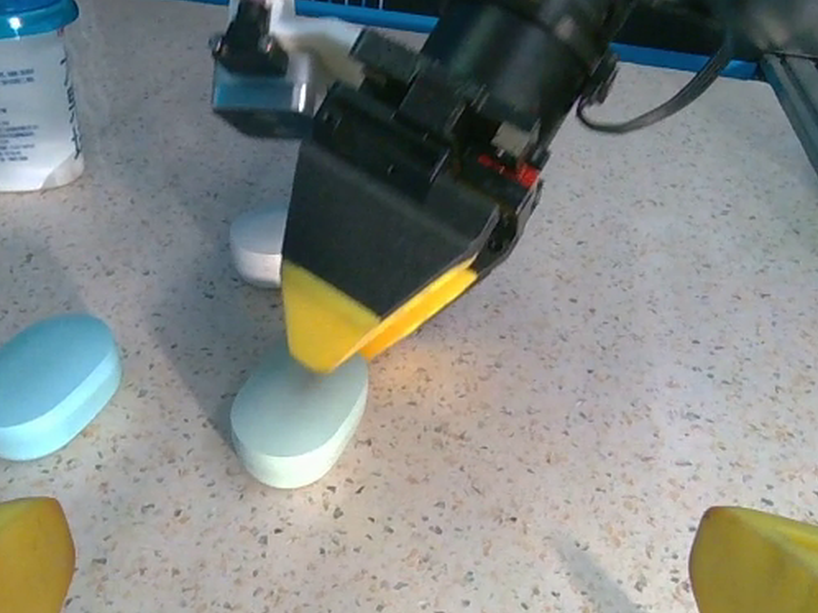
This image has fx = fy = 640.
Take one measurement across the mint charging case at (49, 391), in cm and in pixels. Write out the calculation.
Physical span: about 4.4 cm
Opposite edges: (7, 342), (83, 430)
Span in the image = sqrt((83 - 7)^2 + (430 - 342)^2) = 116 px
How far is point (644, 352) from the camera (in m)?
0.285
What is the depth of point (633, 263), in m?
0.334
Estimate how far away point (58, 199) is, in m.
0.356
